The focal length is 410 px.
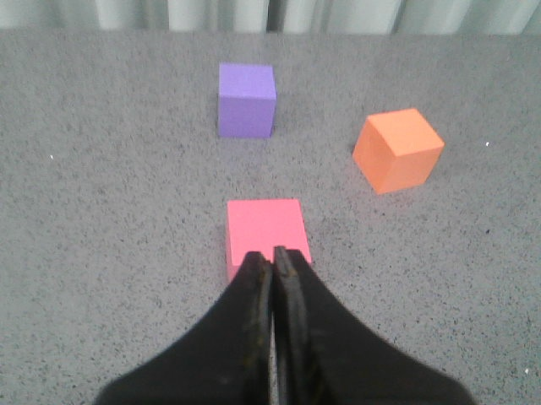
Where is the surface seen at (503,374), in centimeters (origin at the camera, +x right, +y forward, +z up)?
(18.5, 33.3, -15.2)

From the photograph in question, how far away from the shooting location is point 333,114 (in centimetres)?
52.3

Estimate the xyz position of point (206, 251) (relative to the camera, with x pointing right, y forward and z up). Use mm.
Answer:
(-58, 374, -62)

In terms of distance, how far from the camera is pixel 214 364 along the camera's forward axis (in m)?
0.06

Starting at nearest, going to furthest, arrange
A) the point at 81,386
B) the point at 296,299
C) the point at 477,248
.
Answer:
the point at 296,299
the point at 81,386
the point at 477,248

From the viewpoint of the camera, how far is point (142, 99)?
50.0 centimetres

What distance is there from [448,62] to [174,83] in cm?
41.0

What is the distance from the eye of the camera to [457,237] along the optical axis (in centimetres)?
41.7

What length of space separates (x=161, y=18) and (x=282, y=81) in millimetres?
219

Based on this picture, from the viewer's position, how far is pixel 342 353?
0.07 metres

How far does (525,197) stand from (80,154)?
48.1 cm

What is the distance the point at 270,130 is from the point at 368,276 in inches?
7.67

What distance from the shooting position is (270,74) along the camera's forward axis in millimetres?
463

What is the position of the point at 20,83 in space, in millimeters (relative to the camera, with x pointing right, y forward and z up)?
(-296, 495, 119)

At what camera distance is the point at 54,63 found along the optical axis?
526 mm

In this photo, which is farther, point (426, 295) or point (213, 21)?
point (213, 21)

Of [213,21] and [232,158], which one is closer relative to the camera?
[232,158]

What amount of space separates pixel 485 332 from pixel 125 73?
19.12 inches

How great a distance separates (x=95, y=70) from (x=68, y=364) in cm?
36.2

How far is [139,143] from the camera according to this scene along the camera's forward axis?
0.45 metres

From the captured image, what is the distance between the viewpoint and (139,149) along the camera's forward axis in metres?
0.45

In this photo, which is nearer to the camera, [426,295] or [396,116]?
[426,295]

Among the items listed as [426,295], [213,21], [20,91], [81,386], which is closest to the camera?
[81,386]
